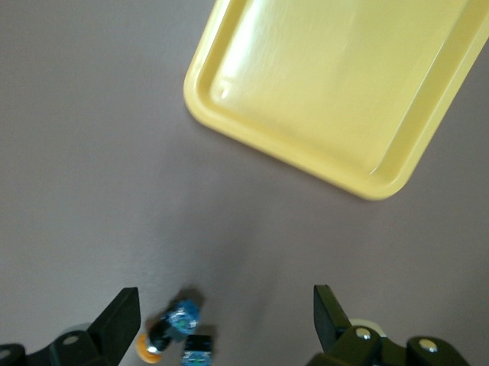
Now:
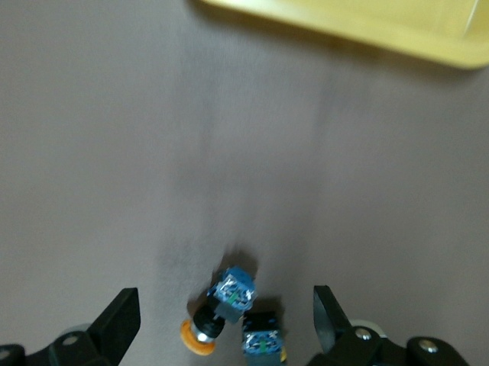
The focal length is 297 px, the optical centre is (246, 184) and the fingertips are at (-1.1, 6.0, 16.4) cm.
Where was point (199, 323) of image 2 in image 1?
[151, 338]
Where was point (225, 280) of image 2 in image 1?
[178, 310]
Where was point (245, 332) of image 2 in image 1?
[186, 350]
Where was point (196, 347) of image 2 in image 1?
[146, 356]
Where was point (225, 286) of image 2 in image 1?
[176, 315]
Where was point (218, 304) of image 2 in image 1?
[168, 327]
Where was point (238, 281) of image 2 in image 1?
[187, 313]
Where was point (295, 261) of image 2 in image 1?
[233, 303]
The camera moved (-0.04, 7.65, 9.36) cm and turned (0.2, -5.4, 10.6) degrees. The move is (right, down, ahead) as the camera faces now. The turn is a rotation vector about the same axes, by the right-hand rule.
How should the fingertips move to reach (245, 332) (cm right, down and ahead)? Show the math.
In image 1: (186, 350)
Lens distortion: small, but the parallax is too slight for a reliable depth
Estimated depth ≈ 26.9 cm
Right of the camera ≈ -0.1 cm
Down from the camera ≈ 13.6 cm
Offset = (right, down, depth) − fingertips = (-0.1, 13.6, 26.9) − (-1.1, 6.0, 16.4) = (1.0, 7.6, 10.5) cm
Would closing now pinch that exact spot? no
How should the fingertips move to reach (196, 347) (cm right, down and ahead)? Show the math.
In image 1: (146, 356)
Lens distortion: small, but the parallax is too slight for a reliable depth
Estimated depth ≈ 26.8 cm
Right of the camera ≈ -4.5 cm
Down from the camera ≈ 14.9 cm
Offset = (right, down, depth) − fingertips = (-4.5, 14.9, 26.8) − (-1.1, 6.0, 16.4) = (-3.4, 8.9, 10.4) cm
Would closing now pinch that exact spot? no
